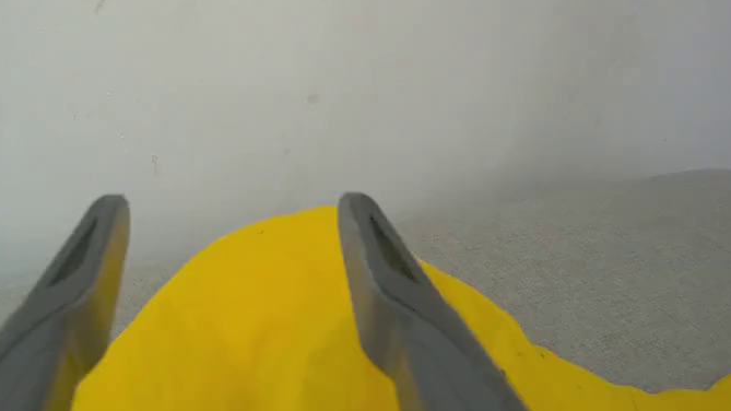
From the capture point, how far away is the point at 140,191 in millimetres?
395

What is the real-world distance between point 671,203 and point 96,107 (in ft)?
1.445

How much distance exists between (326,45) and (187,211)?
0.567 ft

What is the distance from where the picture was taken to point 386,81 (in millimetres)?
424

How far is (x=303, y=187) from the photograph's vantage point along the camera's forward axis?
0.458 metres

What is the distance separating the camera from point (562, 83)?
50.4 cm

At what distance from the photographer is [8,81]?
30.0 centimetres

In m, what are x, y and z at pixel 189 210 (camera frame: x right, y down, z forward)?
(-0.142, 0.006, 0.425)

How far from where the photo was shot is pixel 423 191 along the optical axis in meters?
0.520

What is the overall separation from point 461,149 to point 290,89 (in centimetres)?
18.2

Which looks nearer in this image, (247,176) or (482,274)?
(482,274)

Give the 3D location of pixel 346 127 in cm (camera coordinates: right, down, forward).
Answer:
(-1.6, -6.2, 43.7)

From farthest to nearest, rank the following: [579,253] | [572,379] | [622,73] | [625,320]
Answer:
1. [622,73]
2. [579,253]
3. [625,320]
4. [572,379]

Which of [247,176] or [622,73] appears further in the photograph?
[622,73]

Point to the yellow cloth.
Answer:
(233, 398)

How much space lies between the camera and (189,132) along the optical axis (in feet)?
1.249

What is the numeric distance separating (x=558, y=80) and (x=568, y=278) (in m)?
0.209

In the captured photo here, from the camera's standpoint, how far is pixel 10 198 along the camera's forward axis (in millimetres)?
352
